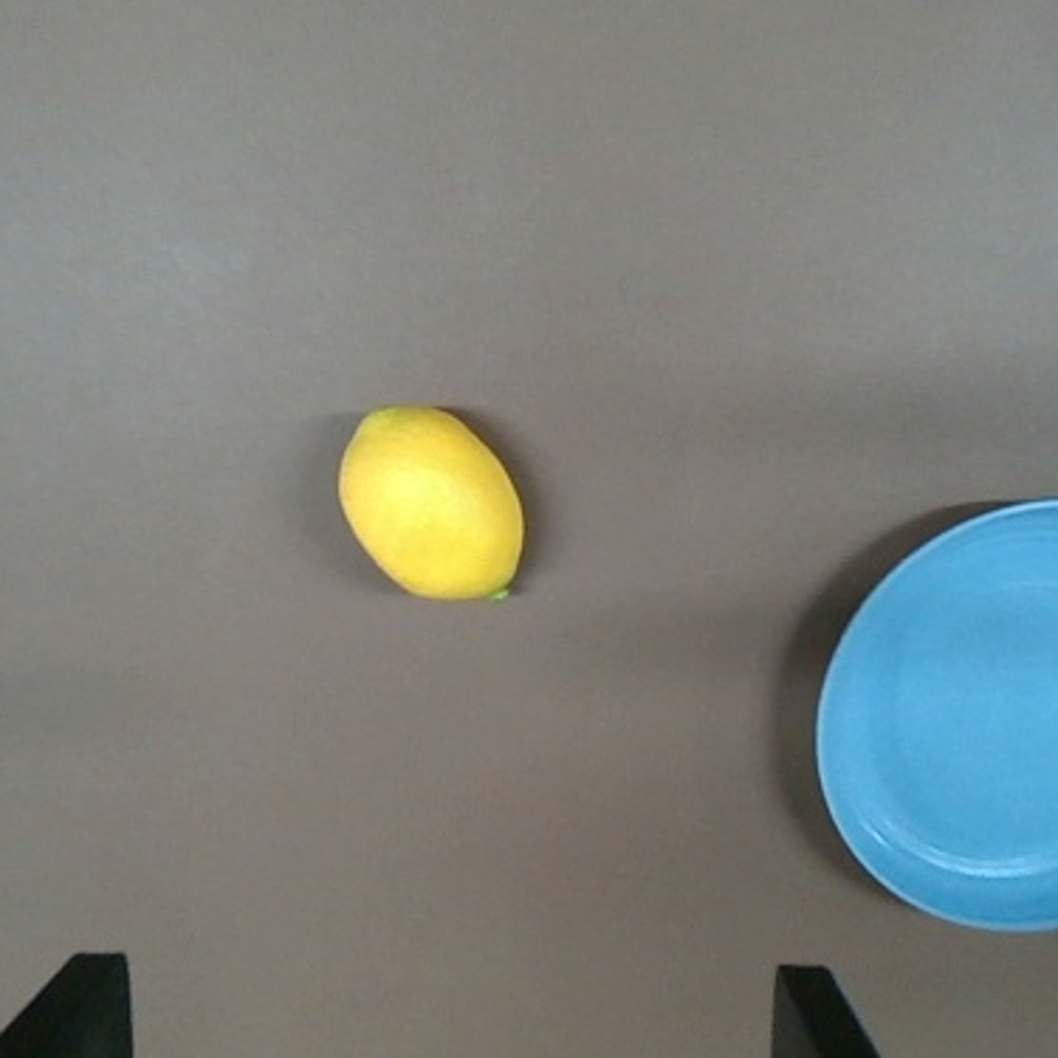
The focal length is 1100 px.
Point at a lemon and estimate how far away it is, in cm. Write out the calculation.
Location: (430, 500)
Edge pixels: (431, 407), (431, 596)
Span in pixels = 596 − 407 = 189 px
Physical span ≈ 7.3 cm
Depth = focal length × physical span / span in pixels = 1100 × 7.3 / 189 = 42.5 cm
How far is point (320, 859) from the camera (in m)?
0.51
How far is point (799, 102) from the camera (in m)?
0.44
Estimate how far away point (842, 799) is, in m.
0.49
